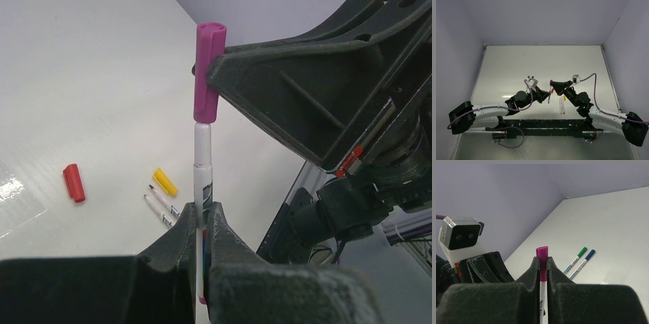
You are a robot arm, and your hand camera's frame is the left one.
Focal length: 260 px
> Before I pick it up, is the red cap at pixel 74,182 wider than 3.6 cm? Write 1 for yes and 0 for no.
0
> What is the length of the red cap at pixel 74,182 at its widest or tallest, whichever is longer (centimeters)?
4.3 cm
